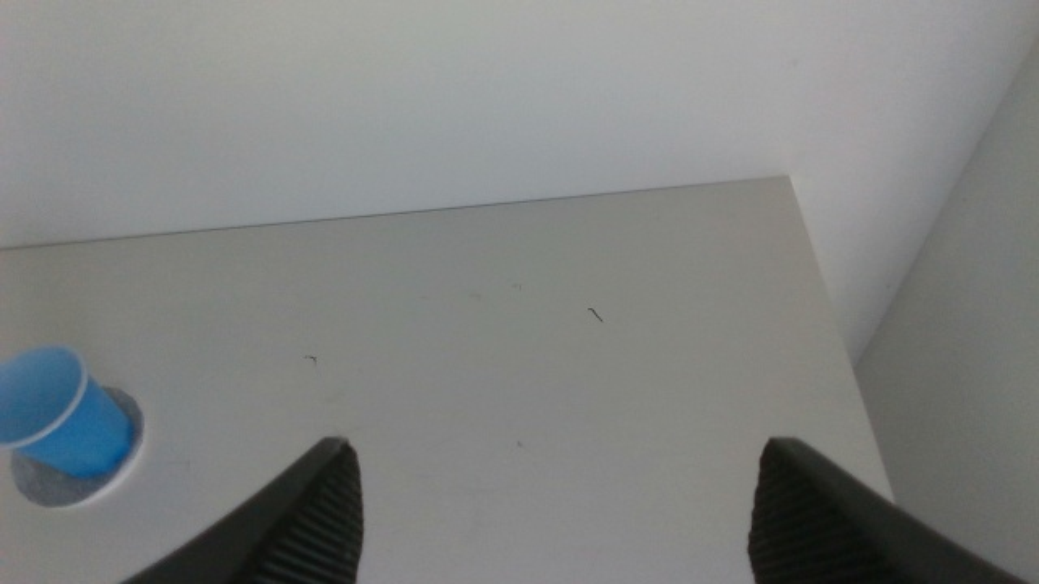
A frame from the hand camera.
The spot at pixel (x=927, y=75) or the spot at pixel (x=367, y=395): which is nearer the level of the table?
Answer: the spot at pixel (x=367, y=395)
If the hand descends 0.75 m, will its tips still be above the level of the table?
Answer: no
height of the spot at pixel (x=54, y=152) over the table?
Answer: roughly 0.098 m
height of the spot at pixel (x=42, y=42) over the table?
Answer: roughly 0.188 m
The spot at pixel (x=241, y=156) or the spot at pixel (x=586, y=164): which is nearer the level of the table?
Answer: the spot at pixel (x=586, y=164)
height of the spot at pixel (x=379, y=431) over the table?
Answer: roughly 0.000 m
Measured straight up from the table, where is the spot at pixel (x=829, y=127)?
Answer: roughly 0.054 m
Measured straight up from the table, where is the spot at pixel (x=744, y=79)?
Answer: roughly 0.109 m
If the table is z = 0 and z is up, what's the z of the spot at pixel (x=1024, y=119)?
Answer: roughly 0.076 m
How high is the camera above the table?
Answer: roughly 0.466 m
